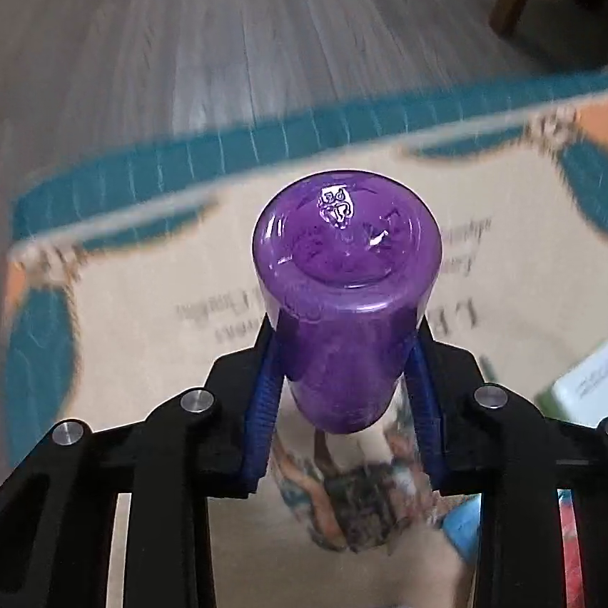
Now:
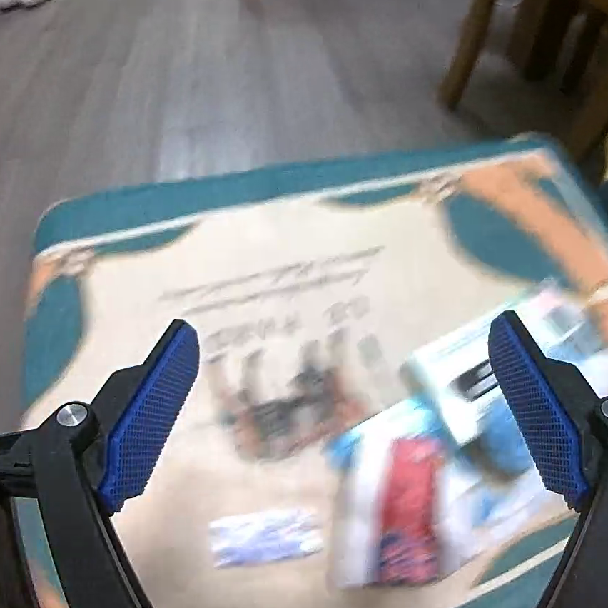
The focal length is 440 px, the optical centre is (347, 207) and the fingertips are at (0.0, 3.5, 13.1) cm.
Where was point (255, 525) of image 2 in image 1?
out of view
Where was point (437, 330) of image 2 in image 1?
[576, 342]
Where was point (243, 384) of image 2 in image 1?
[315, 442]
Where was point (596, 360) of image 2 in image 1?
out of view
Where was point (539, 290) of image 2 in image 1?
out of view
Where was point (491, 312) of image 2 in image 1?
out of view
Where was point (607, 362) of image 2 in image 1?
out of view
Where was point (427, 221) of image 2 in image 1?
[545, 179]
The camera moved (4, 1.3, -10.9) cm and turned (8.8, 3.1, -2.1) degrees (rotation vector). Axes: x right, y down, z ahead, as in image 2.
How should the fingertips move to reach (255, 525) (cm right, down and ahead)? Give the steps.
In image 1: out of view, so can't triangulate
Depth ≈ 20.4 cm
Right of the camera ≈ -5.4 cm
Down from the camera ≈ 18.6 cm
From the fingertips = (right, down, depth) - fingertips = (-5.4, 18.6, 20.4) - (0.0, 3.5, 13.1) = (-5.4, 15.1, 7.3) cm
Is that point where the fingertips would close? no
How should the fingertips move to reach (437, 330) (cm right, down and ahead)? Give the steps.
In image 1: (576, 342)
Lens distortion: too large to triangulate
Depth ≈ 30.2 cm
Right of the camera ≈ 6.4 cm
Down from the camera ≈ 8.8 cm
From the fingertips = (right, down, depth) - fingertips = (6.4, 8.8, 30.2) - (0.0, 3.5, 13.1) = (6.4, 5.3, 17.1) cm
Is that point where the fingertips would close? no
